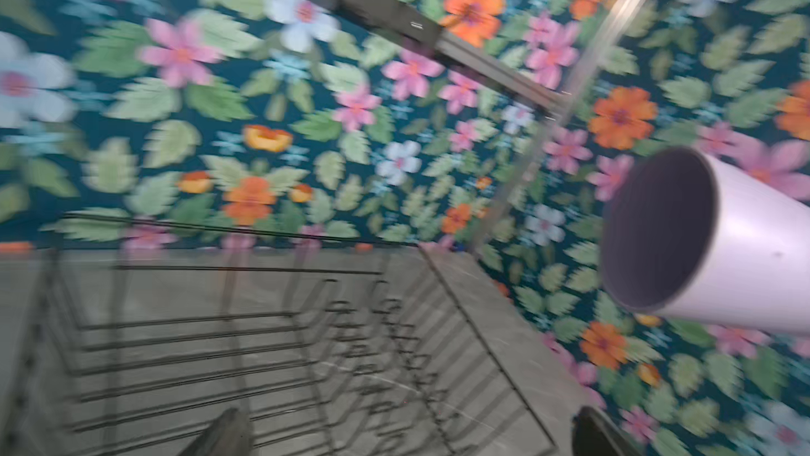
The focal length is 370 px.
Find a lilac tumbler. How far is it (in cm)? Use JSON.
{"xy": [712, 247], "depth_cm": 17.2}
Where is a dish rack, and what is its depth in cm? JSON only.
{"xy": [322, 334], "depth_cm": 53.0}
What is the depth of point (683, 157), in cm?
20.5
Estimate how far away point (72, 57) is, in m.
0.373
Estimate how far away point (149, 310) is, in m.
0.438
